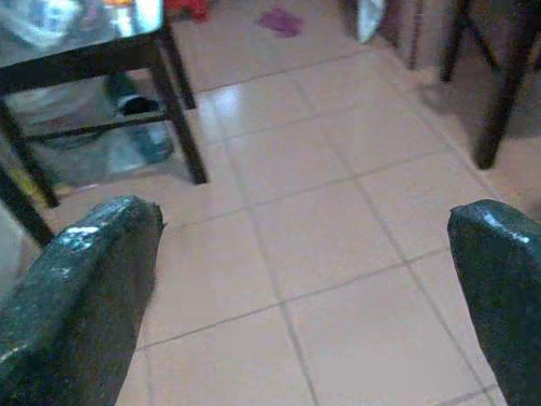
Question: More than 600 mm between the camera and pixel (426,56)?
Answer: yep

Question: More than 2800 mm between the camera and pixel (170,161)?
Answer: nope

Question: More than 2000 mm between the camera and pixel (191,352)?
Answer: nope

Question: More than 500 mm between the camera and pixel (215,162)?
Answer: yep

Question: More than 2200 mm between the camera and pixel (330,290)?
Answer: nope

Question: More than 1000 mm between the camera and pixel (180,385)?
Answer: nope

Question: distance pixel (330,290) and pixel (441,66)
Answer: approx. 848 mm

